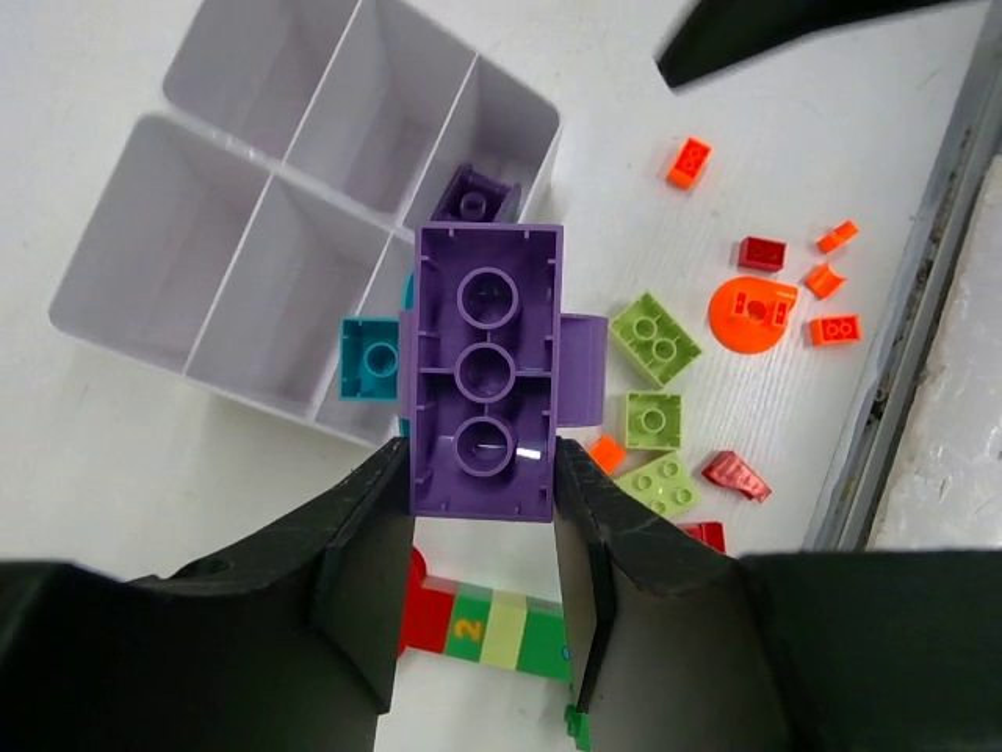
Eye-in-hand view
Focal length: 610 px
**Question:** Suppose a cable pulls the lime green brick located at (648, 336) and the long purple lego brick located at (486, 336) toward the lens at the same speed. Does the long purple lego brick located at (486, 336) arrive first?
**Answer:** Yes.

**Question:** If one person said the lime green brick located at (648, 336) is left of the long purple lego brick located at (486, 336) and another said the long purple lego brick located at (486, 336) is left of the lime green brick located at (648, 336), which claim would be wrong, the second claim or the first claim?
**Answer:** The first claim.

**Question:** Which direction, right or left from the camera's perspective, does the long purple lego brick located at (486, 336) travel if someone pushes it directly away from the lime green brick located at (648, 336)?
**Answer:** Left.

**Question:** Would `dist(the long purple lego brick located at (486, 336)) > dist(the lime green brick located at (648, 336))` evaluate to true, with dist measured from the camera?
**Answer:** No.

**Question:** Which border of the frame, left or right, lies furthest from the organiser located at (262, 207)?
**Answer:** Right.

